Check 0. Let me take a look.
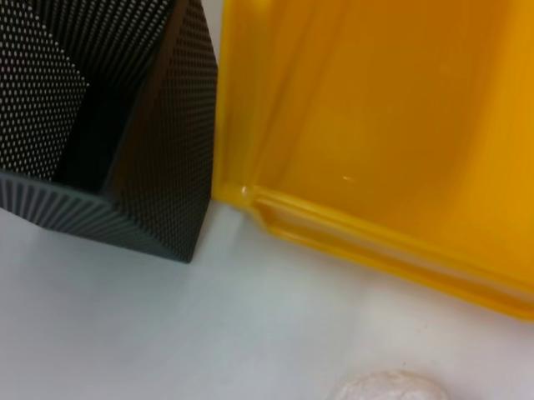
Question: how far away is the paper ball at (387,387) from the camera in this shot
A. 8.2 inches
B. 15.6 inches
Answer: A.

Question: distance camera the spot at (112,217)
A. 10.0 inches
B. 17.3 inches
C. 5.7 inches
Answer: C.

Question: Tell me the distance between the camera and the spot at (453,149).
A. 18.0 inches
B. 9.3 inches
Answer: B.

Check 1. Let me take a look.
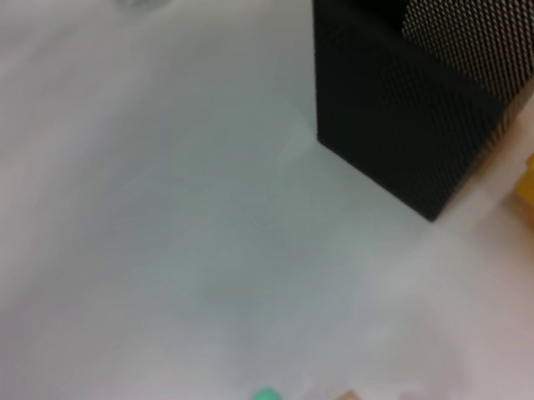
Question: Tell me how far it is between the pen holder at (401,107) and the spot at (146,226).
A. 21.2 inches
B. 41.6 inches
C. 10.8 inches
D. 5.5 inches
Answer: D.

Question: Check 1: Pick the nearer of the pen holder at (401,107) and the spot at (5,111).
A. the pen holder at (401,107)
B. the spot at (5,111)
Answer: A.

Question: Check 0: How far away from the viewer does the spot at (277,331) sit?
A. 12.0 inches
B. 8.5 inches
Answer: B.

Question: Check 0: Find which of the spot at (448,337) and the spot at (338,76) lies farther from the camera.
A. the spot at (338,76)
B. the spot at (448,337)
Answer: A.

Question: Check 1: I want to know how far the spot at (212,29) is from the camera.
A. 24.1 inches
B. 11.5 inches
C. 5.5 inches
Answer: B.

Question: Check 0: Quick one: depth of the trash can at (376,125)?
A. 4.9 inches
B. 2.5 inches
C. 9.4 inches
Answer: C.

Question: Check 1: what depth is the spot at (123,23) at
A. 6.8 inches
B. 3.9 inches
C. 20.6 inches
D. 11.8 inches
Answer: D.

